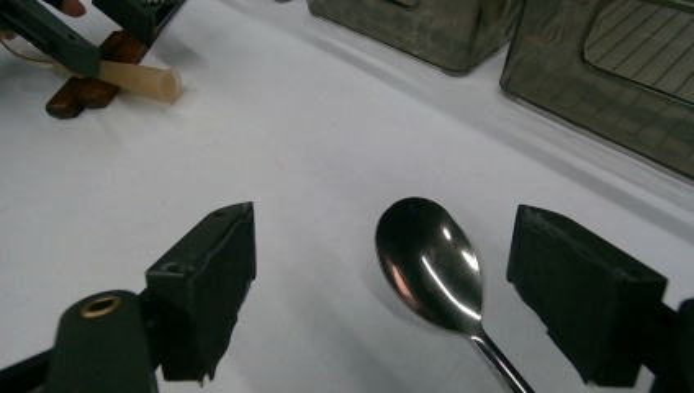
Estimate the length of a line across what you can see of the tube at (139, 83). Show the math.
Real size ≈ 1.7 cm
Edge pixels: (137, 93), (143, 66)
Apparent size = √((143 - 137)² + (93 - 66)²) = 28 px
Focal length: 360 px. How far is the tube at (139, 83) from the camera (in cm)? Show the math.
Depth = focal length × real size / apparent size = 360 × 1.7 / 28 = 21.9 cm
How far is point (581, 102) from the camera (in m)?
0.165
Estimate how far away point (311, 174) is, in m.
0.174
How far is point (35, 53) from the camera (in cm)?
28.9
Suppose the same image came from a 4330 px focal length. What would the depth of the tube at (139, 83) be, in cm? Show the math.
Depth = focal length × real size / apparent size = 4330 × 1.7 / 28 = 262.9 cm
